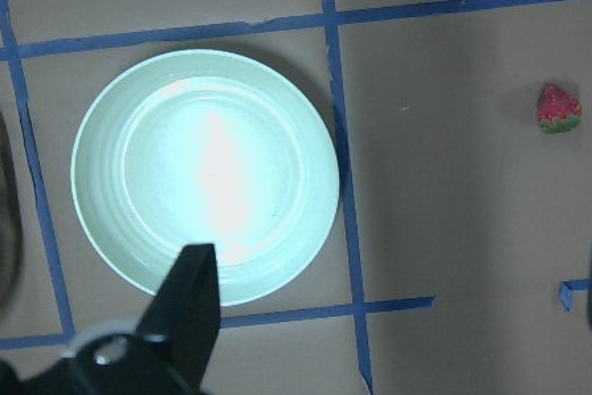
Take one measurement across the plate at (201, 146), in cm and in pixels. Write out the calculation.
Real size ~ 19.7 cm
Edges: (73, 155), (338, 194)
Apparent size = sqrt((338 - 73)**2 + (194 - 155)**2) = 268 px
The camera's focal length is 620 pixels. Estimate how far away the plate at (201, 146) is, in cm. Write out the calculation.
Depth = focal length * real size / apparent size = 620 * 19.7 / 268 = 45.6 cm
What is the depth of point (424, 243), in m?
0.50
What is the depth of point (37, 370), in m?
0.51
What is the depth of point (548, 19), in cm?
46.4
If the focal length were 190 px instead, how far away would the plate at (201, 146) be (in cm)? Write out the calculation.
Depth = focal length * real size / apparent size = 190 * 19.7 / 268 = 14.0 cm
